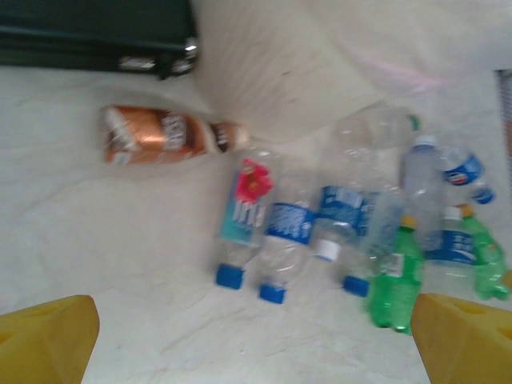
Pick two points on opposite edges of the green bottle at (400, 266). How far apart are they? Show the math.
Real span ≈ 15.6 cm
Endpoints: (386, 327), (412, 218)
Span in pixels = √((412 − 386)² + (327 − 218)²) = 112 px
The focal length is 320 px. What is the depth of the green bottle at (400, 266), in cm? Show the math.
Distance from the camera = focal length × real span ÷ span in pixels = 320 × 15.6 ÷ 112 = 44.6 cm
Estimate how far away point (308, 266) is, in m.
0.421
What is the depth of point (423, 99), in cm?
58.2
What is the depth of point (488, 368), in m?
0.065
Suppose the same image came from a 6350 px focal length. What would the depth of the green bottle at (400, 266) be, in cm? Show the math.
Distance from the camera = focal length × real span ÷ span in pixels = 6350 × 15.6 ÷ 112 = 884.5 cm
